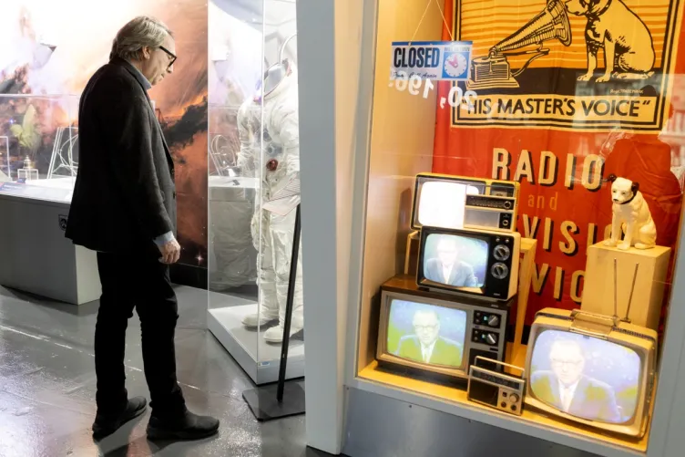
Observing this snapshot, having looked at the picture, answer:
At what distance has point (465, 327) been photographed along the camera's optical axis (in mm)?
2359

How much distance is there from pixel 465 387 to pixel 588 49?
4.85 feet

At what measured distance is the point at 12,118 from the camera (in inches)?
227

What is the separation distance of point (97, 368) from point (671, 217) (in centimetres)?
253

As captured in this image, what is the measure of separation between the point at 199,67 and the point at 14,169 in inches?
84.4

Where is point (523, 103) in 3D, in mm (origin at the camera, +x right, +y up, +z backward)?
(796, 549, -2529)

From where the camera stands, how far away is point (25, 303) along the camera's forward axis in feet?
14.6

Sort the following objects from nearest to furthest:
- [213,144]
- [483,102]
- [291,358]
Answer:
[483,102], [291,358], [213,144]

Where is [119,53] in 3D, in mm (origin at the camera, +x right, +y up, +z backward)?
(-929, 730, -2396)

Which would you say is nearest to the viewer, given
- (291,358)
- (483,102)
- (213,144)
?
(483,102)

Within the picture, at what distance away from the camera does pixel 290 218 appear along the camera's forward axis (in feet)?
10.6

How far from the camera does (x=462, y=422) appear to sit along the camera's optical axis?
7.52 ft

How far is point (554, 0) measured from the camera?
2355mm

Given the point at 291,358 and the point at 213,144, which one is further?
the point at 213,144

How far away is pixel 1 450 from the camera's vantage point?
2.46m

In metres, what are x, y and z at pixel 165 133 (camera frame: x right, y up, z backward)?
(-1.51, 0.81, -4.90)

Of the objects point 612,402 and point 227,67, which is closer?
point 612,402

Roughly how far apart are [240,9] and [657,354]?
2879 millimetres

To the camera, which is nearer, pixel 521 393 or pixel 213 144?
pixel 521 393

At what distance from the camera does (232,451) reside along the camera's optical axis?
2.50 metres

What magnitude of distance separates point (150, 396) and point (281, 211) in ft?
3.63

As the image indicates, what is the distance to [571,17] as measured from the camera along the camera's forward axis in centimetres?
237

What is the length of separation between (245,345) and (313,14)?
2012 mm
